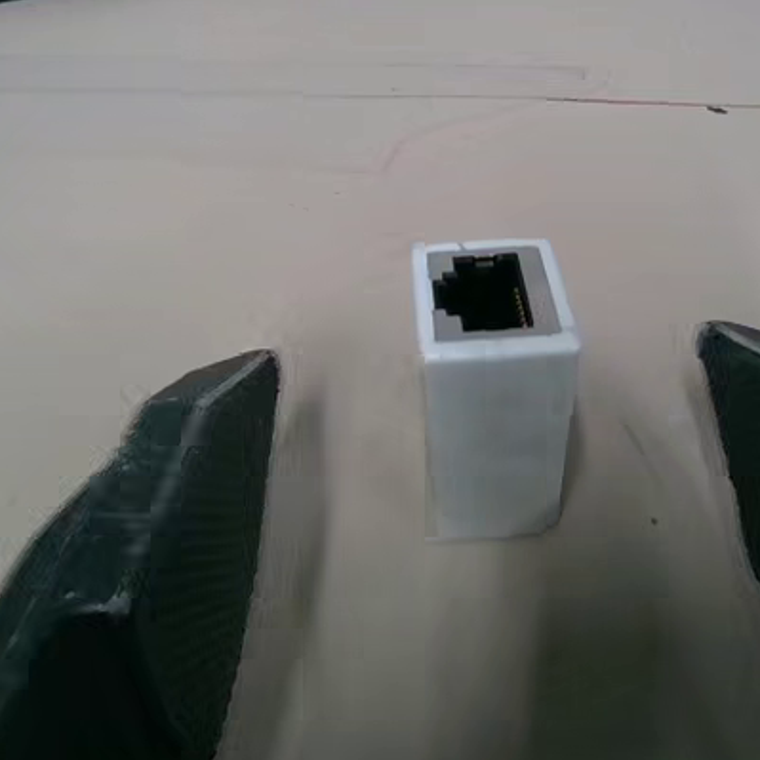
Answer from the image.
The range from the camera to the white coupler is 0.079 m.
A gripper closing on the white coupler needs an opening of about 0.016 m.
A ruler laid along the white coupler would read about 0.039 m.
